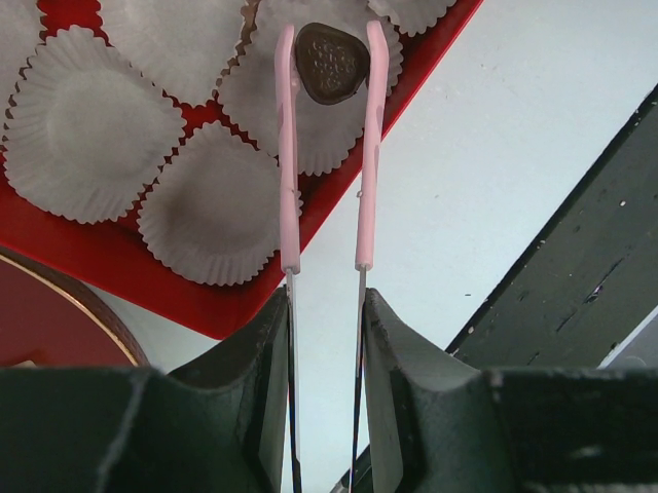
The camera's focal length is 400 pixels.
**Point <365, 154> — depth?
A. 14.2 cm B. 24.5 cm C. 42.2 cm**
A

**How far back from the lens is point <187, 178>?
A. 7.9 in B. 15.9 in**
A

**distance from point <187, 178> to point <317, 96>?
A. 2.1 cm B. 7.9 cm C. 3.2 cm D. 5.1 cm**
B

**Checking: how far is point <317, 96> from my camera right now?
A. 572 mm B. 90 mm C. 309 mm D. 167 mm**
D

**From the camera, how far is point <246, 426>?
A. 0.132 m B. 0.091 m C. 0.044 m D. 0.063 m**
D

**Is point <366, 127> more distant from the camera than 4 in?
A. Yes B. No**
A

